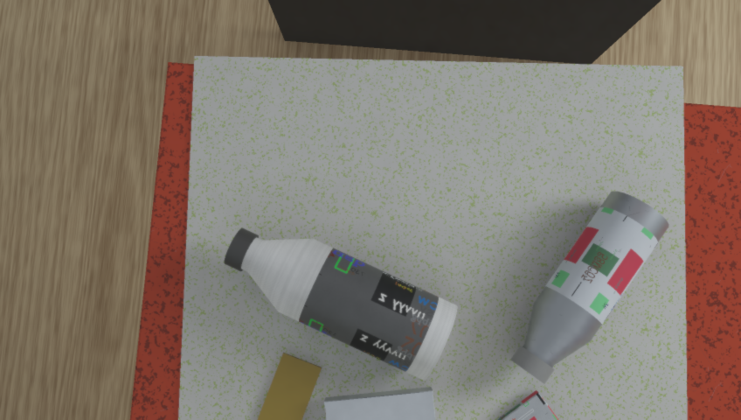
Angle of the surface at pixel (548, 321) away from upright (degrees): 48
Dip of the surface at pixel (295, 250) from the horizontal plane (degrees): 47
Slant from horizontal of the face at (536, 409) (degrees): 0
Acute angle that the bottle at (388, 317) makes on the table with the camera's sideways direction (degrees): 25
